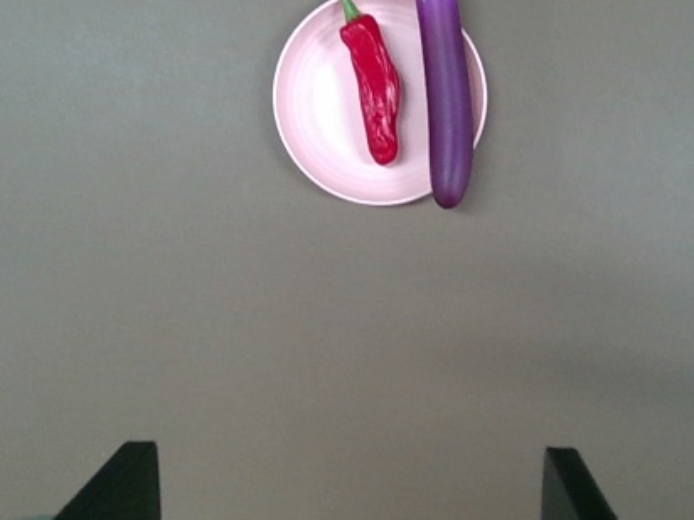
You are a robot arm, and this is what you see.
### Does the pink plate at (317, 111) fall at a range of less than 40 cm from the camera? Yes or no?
no

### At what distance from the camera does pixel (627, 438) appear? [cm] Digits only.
67.1

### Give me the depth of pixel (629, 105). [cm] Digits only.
61.8

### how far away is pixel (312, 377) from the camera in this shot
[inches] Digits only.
26.4

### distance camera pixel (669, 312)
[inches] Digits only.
25.5

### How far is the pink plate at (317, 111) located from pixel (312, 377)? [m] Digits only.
0.266

